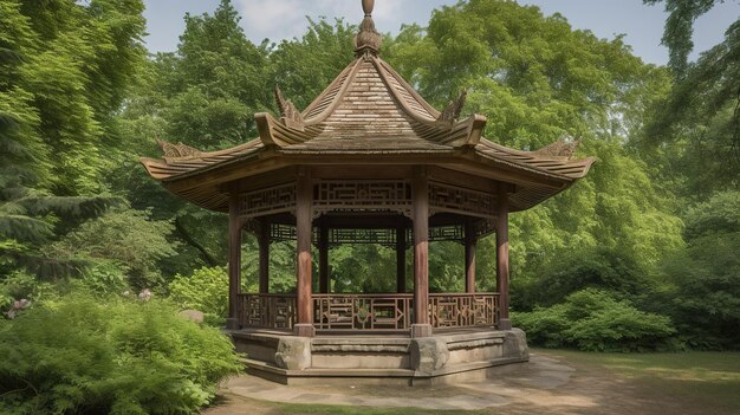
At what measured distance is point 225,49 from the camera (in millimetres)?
27969

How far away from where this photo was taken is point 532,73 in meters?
24.2

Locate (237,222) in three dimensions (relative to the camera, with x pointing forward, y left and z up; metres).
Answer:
(11.80, 2.64, -0.30)

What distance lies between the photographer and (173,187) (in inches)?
459

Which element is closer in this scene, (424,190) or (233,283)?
(424,190)

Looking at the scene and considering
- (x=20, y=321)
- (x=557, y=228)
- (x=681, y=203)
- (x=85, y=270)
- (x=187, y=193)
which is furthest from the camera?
(x=681, y=203)

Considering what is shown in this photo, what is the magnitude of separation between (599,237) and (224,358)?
20.5 m

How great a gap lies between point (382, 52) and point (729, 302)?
1959 cm

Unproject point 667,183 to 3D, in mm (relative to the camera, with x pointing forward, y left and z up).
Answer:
(33062, -16528, 1314)

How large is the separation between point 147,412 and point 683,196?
39.5 metres

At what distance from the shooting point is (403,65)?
84.4ft

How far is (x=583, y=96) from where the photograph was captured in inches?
984

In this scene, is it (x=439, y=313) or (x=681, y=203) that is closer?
(x=439, y=313)

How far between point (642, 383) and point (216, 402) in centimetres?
693

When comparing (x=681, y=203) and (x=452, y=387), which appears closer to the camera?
(x=452, y=387)

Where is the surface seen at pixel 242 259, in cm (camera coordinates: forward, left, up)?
(2342, 500, -205)

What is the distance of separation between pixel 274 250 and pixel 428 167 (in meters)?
15.3

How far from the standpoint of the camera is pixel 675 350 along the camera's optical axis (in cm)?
1503

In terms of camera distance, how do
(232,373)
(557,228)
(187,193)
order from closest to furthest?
1. (232,373)
2. (187,193)
3. (557,228)

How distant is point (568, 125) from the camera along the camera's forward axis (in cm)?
2423

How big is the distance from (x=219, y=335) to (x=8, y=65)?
14.2 ft

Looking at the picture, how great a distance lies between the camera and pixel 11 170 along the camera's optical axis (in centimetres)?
575

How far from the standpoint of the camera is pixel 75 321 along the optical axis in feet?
25.3
